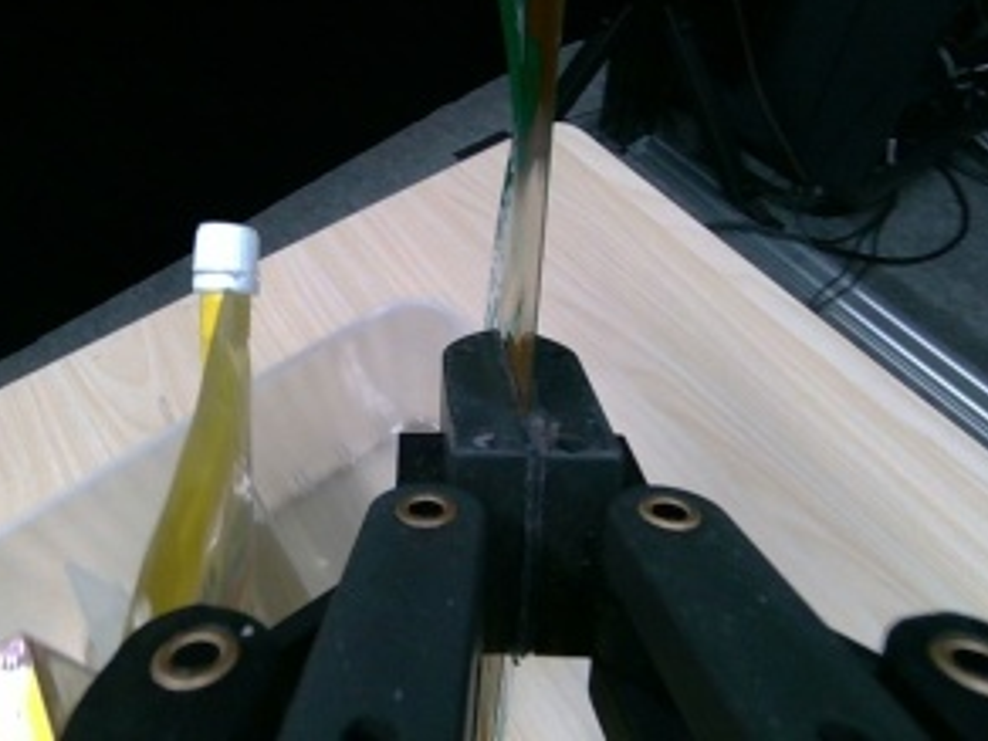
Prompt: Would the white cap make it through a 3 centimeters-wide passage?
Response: Yes.

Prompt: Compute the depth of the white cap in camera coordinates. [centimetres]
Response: Roughly 22.6 centimeters from the viewpoint.

